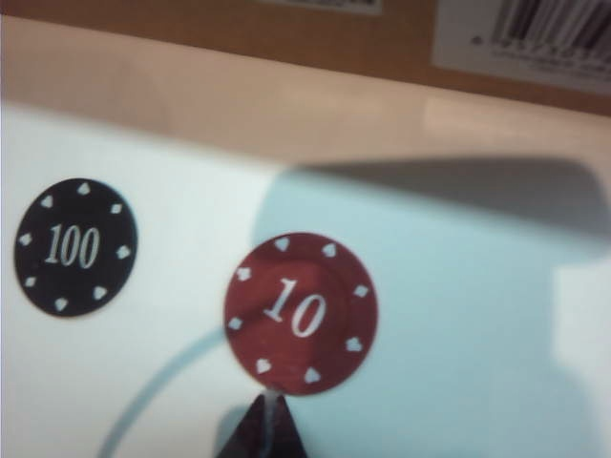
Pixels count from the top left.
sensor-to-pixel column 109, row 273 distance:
12 cm
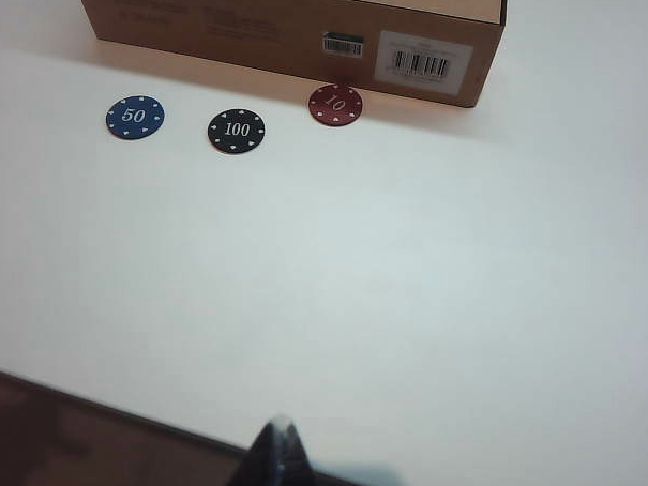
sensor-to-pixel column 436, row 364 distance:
26 cm
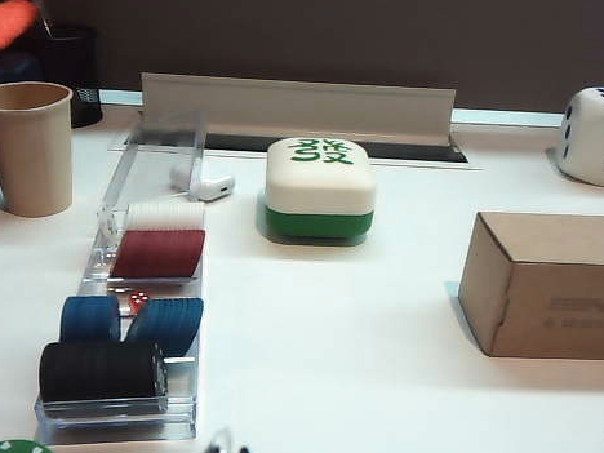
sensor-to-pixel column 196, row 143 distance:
61 cm
